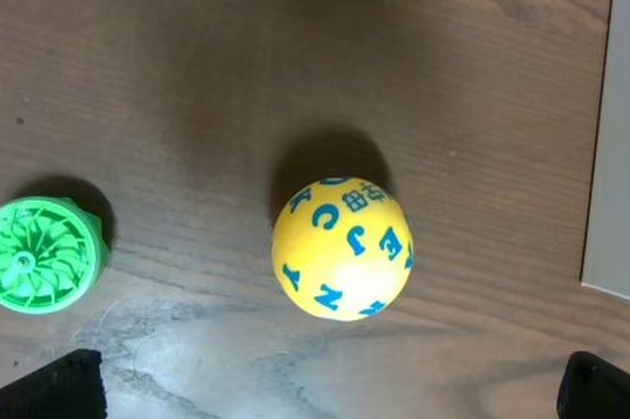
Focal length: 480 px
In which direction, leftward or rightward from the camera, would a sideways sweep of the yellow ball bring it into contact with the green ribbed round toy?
leftward

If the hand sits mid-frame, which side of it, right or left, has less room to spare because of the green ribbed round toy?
left

